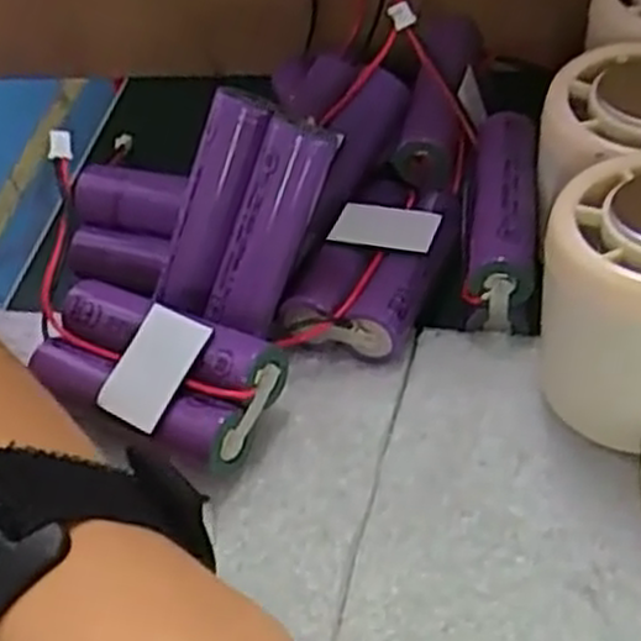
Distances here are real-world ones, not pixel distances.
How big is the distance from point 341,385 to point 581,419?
6.6cm

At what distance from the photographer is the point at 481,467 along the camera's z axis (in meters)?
0.232

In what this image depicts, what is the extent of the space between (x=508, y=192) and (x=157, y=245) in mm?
109

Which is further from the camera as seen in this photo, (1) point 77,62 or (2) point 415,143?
(1) point 77,62

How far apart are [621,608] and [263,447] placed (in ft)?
0.320

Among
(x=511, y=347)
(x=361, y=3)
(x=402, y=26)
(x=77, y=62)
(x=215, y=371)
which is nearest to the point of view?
(x=215, y=371)

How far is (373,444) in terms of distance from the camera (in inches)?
9.46

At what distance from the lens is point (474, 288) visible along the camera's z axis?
0.833 feet

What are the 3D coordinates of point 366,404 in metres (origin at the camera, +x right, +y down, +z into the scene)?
(0.012, 0.023, 0.249)

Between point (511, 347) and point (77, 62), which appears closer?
point (511, 347)

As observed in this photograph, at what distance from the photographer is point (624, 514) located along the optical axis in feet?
0.709

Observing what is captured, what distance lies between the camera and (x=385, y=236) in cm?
27.6

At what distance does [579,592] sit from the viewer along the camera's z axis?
0.208 m

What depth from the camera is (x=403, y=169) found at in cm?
29.5

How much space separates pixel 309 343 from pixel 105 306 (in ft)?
0.184

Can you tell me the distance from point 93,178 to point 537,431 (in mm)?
160

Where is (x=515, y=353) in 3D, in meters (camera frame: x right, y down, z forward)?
(0.054, 0.009, 0.256)

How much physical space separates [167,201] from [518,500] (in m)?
0.141

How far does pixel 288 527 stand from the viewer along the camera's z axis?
227mm

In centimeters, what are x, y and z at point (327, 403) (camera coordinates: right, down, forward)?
(0.2, 2.2, 25.1)

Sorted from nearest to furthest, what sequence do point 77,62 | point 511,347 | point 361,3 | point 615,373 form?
point 615,373
point 511,347
point 361,3
point 77,62

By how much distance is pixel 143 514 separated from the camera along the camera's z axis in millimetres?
177

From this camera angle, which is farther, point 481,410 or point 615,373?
point 481,410
